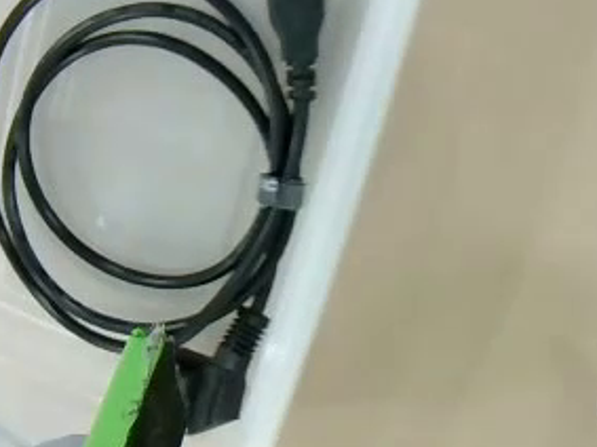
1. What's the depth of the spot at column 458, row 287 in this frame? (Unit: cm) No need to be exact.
around 35cm
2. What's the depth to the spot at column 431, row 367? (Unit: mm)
around 363mm
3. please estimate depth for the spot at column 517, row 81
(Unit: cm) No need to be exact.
around 32cm
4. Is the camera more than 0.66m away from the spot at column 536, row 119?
no
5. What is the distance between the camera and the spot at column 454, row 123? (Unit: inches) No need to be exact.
around 13in
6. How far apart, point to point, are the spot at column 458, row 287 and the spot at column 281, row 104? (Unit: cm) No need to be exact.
around 12cm
